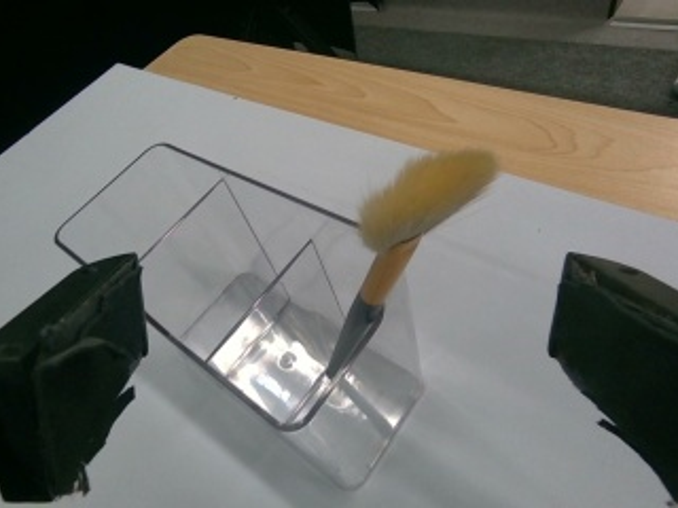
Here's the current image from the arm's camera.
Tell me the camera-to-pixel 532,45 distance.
139.6 cm.
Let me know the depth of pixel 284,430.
12.4 cm.
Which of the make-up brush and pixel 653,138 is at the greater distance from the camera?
Pixel 653,138.
